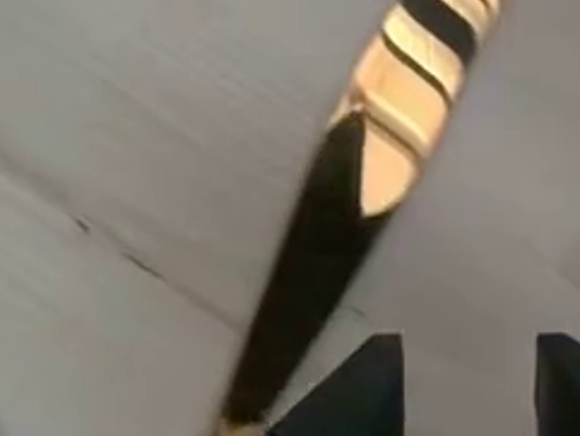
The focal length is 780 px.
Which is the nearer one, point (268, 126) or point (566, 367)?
point (566, 367)

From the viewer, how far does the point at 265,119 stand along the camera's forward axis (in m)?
0.156

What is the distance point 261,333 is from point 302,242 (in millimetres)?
20

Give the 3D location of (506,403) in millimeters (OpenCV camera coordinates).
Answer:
(44, 38, 155)

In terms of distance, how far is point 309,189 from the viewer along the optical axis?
0.512 feet

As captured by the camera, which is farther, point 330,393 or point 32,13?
point 32,13

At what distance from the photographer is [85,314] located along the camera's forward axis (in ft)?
0.521

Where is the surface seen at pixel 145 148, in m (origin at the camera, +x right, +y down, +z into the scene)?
(-0.027, -0.013, 0.157)

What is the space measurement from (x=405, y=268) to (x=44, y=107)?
2.97 inches

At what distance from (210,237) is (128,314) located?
22 mm

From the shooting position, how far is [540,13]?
0.500 feet

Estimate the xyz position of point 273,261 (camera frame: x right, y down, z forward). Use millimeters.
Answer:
(-3, 9, 157)

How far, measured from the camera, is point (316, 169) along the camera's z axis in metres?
0.156

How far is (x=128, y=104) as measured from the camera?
6.18 inches

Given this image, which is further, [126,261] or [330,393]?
[126,261]

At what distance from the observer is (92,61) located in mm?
157

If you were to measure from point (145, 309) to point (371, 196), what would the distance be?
1.93 inches

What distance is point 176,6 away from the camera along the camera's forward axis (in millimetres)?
156

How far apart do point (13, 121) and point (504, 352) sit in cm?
10.5

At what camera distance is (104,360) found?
0.522 feet

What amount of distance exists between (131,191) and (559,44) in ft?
0.291
